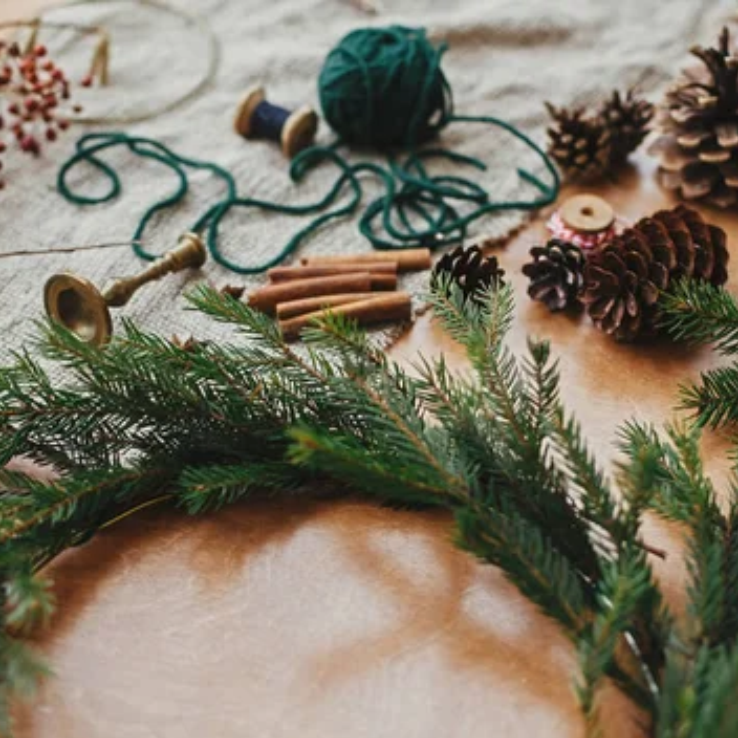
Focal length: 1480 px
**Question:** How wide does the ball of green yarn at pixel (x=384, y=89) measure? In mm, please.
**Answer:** Probably around 77 mm.

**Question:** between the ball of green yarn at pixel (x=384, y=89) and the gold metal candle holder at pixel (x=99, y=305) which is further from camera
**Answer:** The ball of green yarn lies farther out.

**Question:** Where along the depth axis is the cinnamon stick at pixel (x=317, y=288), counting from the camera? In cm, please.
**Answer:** Maybe 76.8 cm.

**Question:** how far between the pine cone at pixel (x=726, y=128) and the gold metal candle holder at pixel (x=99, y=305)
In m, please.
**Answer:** About 0.354 m, straight-line.

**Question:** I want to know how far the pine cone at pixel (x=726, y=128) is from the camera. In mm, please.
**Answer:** It's roughly 805 mm from the lens.

